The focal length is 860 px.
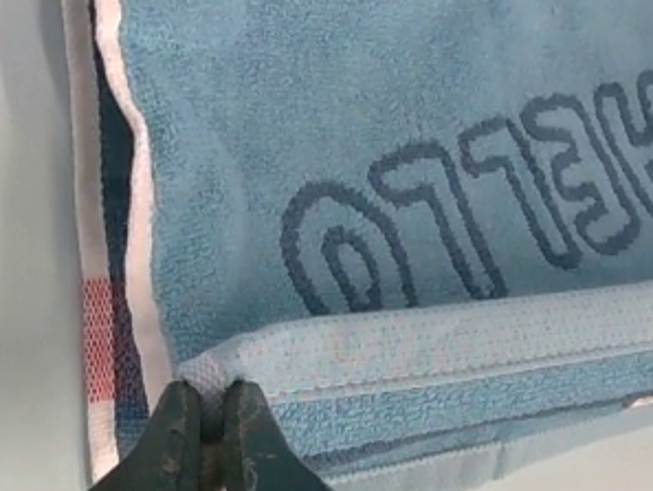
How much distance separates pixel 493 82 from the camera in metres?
0.249

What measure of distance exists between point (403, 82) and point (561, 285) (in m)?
0.073

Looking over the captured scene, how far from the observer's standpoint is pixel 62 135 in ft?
0.611

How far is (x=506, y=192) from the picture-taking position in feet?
0.806

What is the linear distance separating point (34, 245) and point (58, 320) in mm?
17

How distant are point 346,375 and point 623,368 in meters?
0.076

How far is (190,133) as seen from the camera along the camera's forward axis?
185mm

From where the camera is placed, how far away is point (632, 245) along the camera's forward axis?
0.876ft

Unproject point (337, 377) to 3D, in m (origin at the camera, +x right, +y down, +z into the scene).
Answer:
(0.001, 0.024, 0.160)

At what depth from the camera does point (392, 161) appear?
22.3 cm

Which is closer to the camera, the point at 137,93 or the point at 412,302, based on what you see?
the point at 137,93

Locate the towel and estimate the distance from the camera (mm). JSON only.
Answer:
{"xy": [436, 97], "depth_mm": 235}

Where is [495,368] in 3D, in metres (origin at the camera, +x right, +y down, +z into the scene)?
(0.034, 0.025, 0.182)

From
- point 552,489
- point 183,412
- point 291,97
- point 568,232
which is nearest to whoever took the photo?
point 183,412

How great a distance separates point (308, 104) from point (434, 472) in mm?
114

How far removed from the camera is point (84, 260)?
18.7 centimetres

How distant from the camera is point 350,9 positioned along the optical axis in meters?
0.219

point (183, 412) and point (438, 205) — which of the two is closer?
point (183, 412)
